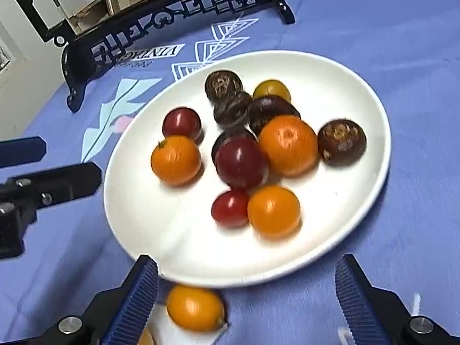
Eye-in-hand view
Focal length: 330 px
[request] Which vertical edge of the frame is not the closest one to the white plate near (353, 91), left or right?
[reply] Left.
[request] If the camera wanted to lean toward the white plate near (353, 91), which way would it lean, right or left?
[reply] Right.
